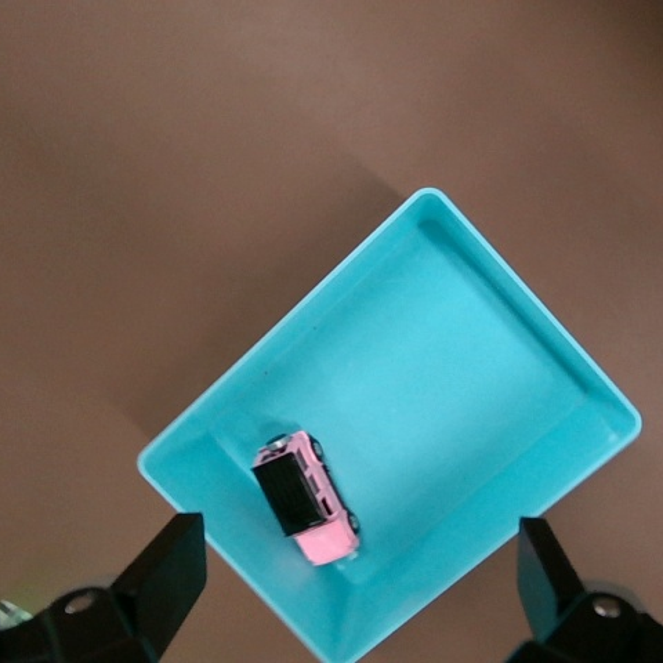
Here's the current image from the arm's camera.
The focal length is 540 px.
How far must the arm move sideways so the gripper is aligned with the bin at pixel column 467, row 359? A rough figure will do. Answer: Right 7 centimeters.
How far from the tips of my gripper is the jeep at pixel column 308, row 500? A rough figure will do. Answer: 30 centimeters.
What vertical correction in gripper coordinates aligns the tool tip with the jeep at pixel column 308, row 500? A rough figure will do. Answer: Down 11 centimeters.
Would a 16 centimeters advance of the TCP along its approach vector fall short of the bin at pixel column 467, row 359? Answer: Yes.
